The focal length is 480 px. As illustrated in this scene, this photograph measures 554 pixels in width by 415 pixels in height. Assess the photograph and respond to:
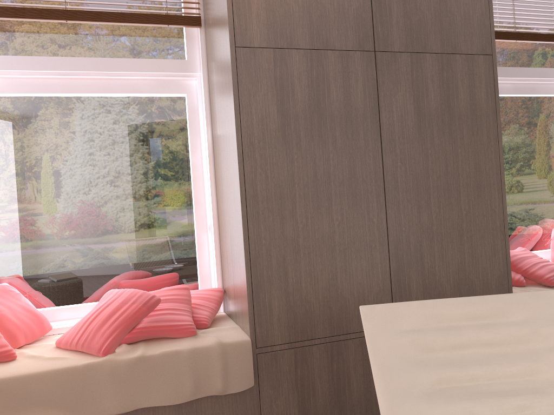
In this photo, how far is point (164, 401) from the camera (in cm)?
195

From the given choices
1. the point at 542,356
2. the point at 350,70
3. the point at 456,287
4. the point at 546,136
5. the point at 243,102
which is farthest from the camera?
the point at 546,136

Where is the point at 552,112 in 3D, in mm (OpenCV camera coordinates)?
(2011, -698, 3507)

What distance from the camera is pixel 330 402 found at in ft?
7.16

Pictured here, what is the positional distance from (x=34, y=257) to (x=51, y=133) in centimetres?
66

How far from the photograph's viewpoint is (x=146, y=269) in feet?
8.71

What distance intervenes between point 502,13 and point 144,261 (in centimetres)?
290

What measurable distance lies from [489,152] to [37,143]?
2344 mm

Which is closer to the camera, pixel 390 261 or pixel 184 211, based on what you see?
pixel 390 261

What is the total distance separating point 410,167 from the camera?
2.33m

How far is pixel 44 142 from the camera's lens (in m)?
2.52

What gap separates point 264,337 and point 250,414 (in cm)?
33

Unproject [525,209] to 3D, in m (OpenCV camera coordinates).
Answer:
(1.77, 0.02, 3.42)

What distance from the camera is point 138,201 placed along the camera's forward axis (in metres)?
2.65

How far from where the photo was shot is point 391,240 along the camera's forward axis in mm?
2291

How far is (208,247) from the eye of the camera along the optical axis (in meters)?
2.74

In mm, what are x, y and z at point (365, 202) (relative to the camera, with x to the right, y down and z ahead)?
(419, -24, 2256)

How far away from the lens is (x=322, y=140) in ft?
7.21

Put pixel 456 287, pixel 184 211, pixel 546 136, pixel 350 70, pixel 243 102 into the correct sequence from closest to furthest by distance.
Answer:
pixel 243 102, pixel 350 70, pixel 456 287, pixel 184 211, pixel 546 136

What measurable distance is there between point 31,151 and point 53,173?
0.15m

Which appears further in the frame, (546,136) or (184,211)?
(546,136)

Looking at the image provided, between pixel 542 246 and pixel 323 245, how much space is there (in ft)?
6.98

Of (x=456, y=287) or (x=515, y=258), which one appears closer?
(x=456, y=287)
